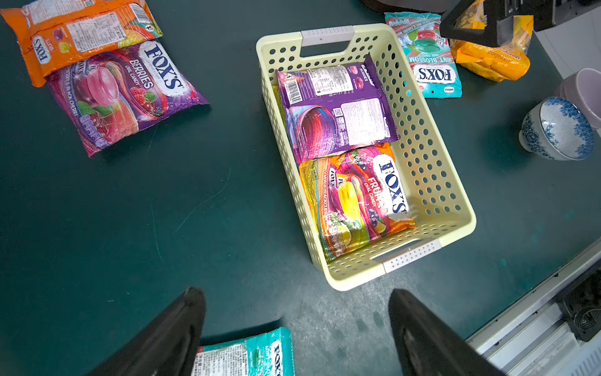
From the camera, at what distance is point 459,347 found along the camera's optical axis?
0.204 feet

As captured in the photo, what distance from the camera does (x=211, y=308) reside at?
25.9cm

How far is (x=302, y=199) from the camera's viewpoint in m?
0.229

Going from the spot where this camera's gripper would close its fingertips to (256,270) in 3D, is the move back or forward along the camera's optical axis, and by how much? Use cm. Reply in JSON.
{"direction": "forward", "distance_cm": 18.3}

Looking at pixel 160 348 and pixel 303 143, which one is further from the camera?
pixel 303 143

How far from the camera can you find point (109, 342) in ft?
0.767

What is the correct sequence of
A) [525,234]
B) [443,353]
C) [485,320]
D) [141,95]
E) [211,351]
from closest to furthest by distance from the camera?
[443,353] → [211,351] → [141,95] → [485,320] → [525,234]

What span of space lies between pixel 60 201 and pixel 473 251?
0.589 m

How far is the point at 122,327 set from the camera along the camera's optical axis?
0.239 metres

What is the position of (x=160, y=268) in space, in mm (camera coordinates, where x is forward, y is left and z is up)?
(258, 167, -99)

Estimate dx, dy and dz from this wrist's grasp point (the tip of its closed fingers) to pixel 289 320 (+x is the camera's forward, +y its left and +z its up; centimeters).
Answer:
(17.8, 1.0, -11.7)

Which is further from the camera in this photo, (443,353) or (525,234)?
(525,234)

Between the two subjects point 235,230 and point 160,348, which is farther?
point 235,230

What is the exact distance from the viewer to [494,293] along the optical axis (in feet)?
1.103

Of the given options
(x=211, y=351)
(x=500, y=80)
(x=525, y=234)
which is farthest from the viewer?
(x=500, y=80)

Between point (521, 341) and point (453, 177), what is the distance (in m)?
0.285

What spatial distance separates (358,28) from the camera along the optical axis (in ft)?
0.978

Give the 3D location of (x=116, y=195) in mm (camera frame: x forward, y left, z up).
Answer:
(266, 228, -17)

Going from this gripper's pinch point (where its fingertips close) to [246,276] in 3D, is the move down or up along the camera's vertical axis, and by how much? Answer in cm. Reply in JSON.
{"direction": "down", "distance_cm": 6.4}

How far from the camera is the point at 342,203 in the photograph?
294 mm

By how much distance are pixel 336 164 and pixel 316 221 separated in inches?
3.36

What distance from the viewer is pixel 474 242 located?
0.349 metres

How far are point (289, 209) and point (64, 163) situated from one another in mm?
289

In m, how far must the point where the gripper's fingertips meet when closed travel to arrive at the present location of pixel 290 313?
0.211

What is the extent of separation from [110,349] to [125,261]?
0.086 metres

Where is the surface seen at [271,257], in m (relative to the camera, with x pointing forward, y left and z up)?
(0.285, 0.035, -0.096)

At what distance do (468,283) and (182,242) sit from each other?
0.427 meters
